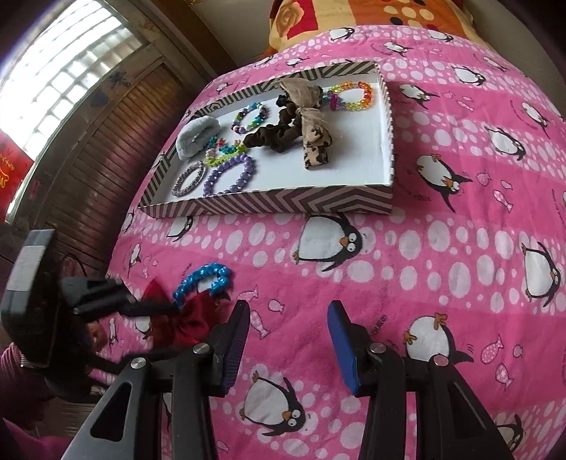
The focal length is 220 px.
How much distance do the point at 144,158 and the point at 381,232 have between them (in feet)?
2.06

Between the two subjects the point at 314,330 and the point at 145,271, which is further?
the point at 145,271

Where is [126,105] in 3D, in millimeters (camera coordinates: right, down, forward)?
(-434, -396, 371)

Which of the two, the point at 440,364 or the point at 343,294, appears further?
the point at 343,294

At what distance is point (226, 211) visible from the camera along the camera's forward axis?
0.697ft

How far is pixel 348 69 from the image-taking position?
20.8 cm

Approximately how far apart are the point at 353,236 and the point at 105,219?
573mm

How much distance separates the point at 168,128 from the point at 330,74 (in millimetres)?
533

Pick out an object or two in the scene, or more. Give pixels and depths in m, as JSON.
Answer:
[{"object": "blanket", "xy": [425, 265], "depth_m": 0.126}, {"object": "bow", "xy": [188, 322], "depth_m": 0.173}]

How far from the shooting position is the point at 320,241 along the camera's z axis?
0.17 metres

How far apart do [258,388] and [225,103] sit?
40.7cm

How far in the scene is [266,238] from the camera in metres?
0.19

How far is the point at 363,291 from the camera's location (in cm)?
13.9

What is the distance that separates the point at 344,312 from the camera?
104mm

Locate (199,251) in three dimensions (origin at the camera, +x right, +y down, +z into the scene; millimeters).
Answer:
(-91, 1, 219)

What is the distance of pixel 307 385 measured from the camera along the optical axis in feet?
0.42

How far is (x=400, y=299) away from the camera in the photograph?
0.13 metres

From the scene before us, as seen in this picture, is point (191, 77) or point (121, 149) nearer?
point (121, 149)
